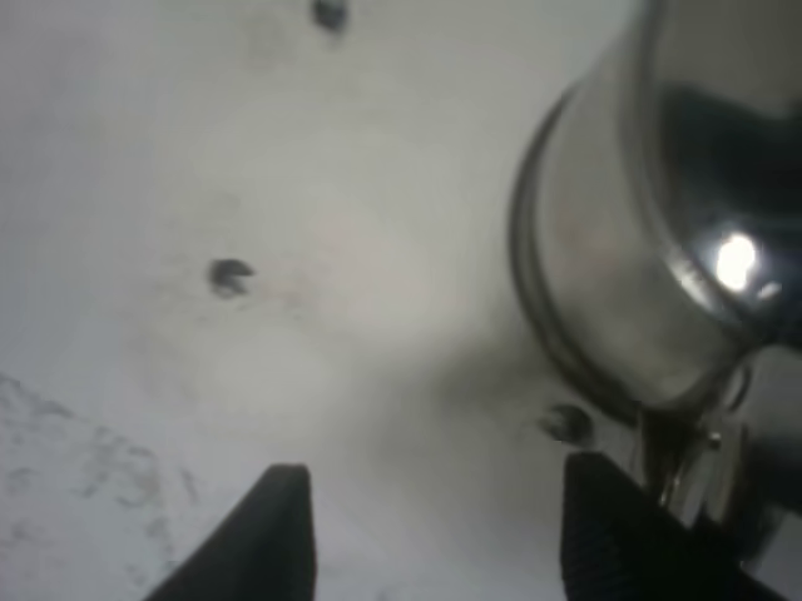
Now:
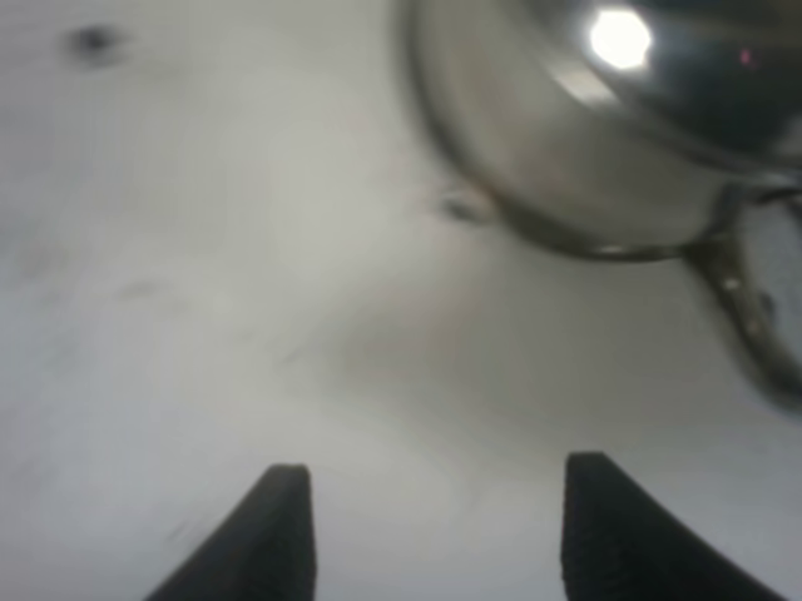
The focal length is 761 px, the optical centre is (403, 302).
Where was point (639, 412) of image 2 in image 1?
out of view
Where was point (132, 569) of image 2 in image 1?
out of view
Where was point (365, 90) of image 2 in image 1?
[464, 305]
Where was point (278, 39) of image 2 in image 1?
[379, 260]
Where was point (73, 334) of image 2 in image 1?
[172, 558]
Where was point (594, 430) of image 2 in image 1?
out of view
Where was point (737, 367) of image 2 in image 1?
out of view
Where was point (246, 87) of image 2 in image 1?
[347, 306]
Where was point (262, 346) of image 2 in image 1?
[362, 569]
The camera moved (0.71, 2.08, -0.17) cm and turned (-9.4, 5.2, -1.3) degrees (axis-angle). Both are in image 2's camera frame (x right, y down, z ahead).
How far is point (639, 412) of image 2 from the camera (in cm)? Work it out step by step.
In image 1: out of view, so can't triangulate
Estimated depth ≈ 18.5 cm
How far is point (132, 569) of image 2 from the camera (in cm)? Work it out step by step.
In image 1: out of view, so can't triangulate
Estimated depth ≈ 18.8 cm
